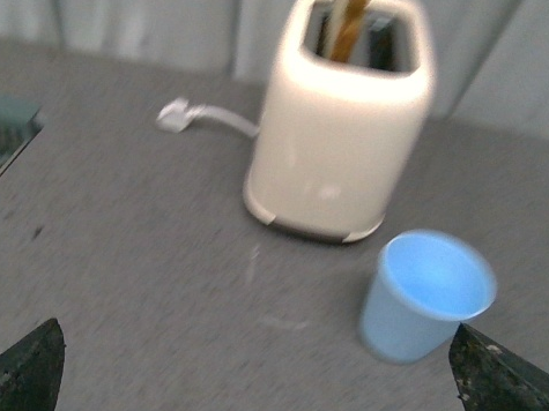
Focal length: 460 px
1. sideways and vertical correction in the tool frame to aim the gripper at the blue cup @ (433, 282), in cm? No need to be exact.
The alignment correction needed for the blue cup @ (433, 282) in the tool frame is 17 cm to the right and 14 cm down.
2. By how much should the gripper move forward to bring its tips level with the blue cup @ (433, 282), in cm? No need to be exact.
Moving straight along its axis, the tool tip reaches the level of the blue cup @ (433, 282) after 23 cm.
